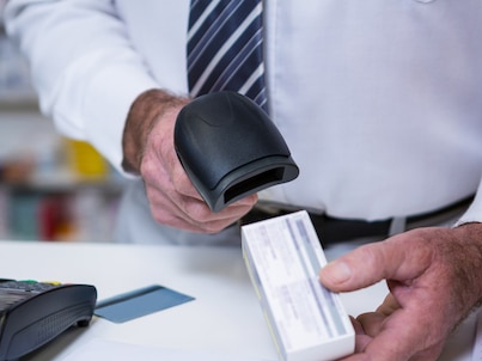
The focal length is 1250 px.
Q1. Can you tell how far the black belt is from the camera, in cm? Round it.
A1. 119 cm

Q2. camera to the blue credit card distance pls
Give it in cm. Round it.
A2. 106 cm

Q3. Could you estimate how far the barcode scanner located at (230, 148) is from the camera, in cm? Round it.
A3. 90 cm

